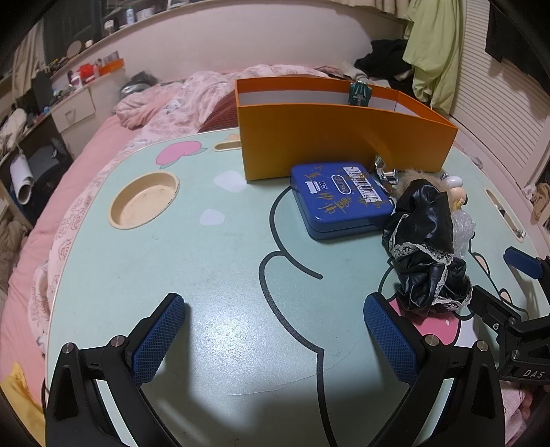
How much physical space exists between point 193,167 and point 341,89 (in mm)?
211

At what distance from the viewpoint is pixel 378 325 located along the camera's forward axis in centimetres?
8.9

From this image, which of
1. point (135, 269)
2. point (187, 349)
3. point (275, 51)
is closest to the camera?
point (187, 349)

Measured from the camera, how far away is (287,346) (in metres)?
0.101

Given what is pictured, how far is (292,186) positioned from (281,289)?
87 millimetres

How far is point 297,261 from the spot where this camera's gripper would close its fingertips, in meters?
0.021

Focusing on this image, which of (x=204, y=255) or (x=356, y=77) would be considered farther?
(x=356, y=77)

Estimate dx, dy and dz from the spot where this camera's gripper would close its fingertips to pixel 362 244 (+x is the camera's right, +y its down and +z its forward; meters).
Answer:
(0.062, -0.025, 0.009)

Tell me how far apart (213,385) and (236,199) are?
0.135 m

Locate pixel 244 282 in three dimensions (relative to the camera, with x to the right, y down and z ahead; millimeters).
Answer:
(-18, 31, 125)

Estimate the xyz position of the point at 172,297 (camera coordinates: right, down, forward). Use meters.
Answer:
(-0.054, 0.035, 0.099)

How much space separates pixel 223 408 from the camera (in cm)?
7.8

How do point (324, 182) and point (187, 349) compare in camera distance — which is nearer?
point (187, 349)

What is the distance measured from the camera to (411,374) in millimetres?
52

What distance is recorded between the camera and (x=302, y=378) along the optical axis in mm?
90

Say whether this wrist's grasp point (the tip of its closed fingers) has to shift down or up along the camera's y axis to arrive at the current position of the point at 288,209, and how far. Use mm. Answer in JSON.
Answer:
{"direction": "up", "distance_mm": 51}

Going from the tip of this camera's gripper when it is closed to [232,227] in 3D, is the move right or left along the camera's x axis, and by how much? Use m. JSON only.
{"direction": "left", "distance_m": 0.031}

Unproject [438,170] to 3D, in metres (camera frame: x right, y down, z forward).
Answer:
(0.205, -0.076, 0.197)

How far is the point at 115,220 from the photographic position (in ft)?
0.529

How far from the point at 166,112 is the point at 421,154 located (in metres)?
0.660

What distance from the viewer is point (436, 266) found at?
9.1 cm

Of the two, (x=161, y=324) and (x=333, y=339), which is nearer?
(x=161, y=324)

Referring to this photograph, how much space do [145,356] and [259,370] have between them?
5.8 centimetres

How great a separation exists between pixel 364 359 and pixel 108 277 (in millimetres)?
184

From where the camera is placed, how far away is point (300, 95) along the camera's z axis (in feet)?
0.738

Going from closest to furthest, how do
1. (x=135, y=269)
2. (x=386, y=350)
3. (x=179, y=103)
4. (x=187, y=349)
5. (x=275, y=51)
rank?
(x=386, y=350), (x=187, y=349), (x=135, y=269), (x=179, y=103), (x=275, y=51)

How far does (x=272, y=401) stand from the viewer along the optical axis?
0.082 meters
